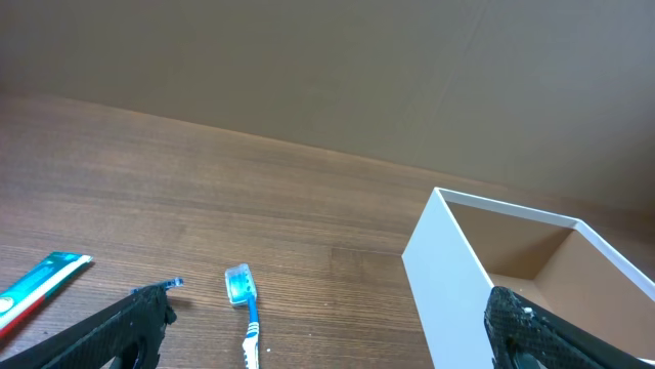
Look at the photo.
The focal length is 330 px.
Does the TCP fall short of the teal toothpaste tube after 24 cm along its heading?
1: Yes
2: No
2: No
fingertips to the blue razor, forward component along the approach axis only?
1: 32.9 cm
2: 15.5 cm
2: 15.5 cm
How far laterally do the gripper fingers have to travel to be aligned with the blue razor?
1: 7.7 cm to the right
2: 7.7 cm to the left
2: 7.7 cm to the left
